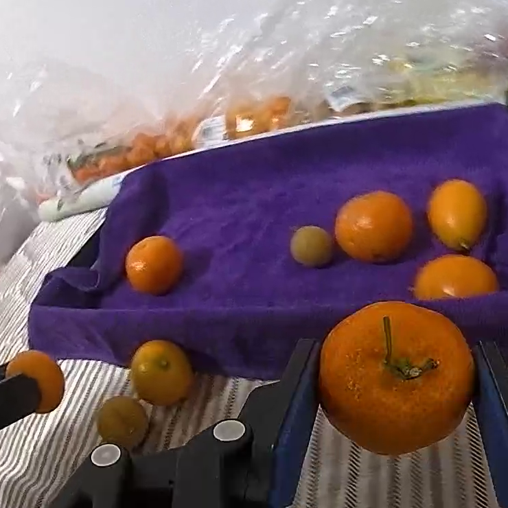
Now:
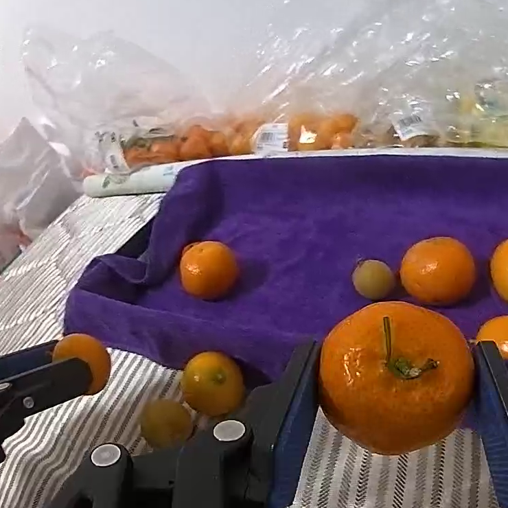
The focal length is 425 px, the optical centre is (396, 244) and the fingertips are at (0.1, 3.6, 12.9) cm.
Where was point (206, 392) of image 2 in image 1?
[153, 380]
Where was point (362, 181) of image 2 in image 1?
[299, 156]
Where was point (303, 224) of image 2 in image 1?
[245, 207]
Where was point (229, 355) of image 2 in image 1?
[172, 341]
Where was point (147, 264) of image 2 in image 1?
[98, 271]
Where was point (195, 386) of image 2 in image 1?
[142, 376]
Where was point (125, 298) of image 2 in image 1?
[77, 306]
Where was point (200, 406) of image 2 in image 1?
[152, 397]
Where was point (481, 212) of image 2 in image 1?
[418, 166]
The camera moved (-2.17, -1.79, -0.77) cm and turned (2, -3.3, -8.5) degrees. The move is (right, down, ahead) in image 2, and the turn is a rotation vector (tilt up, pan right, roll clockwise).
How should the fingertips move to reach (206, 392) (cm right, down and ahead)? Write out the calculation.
Match in image 1: (153, 380)
Lens distortion: too large to triangulate
Depth by eye ≈ 18.0 cm
Right of the camera ≈ -9.1 cm
Down from the camera ≈ 7.1 cm
From the fingertips = (right, down, depth) - fingertips = (-9.1, 7.1, 18.0) - (0.1, 3.6, 12.9) = (-9.2, 3.5, 5.1) cm
Between the fingers? no
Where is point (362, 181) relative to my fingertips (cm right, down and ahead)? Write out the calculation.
Match in image 1: (299, 156)
Lens distortion: too large to triangulate
Depth by eye ≈ 35.3 cm
Right of the camera = (x - centre x) * depth / focal length = (362 - 396) * 35.3 / 425 = -2.8 cm
Down from the camera = (y - centre y) * depth / focal length = (181 - 244) * 35.3 / 425 = -5.2 cm
From the fingertips = (right, down, depth) - fingertips = (-2.8, -5.2, 35.3) - (0.1, 3.6, 12.9) = (-2.9, -8.8, 22.4) cm
Between the fingers? no
